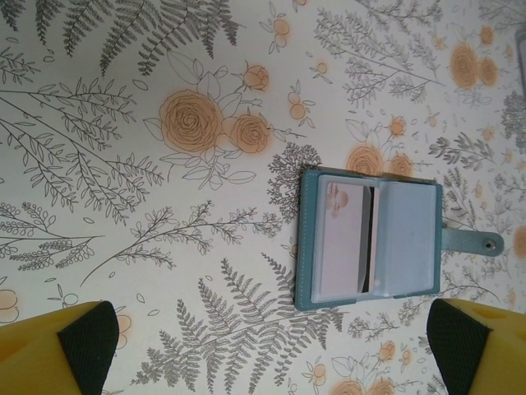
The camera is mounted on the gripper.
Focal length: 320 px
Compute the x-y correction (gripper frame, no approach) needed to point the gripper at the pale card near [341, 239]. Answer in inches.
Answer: right 2.2 in, down 2.5 in
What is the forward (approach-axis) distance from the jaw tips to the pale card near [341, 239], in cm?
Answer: 13.9 cm
